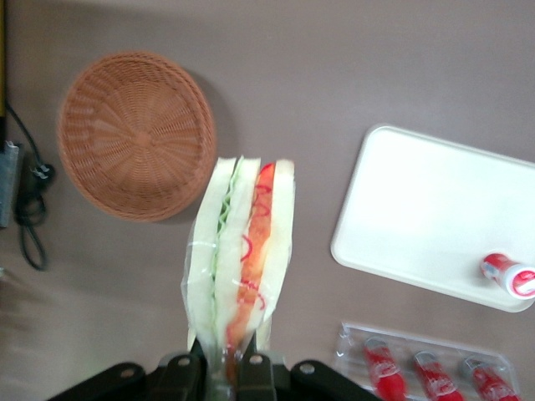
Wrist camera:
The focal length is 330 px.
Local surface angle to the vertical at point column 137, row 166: 90 deg
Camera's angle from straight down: 10 deg
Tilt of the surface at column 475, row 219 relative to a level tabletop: 0 deg
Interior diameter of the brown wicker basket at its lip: 27.1 cm
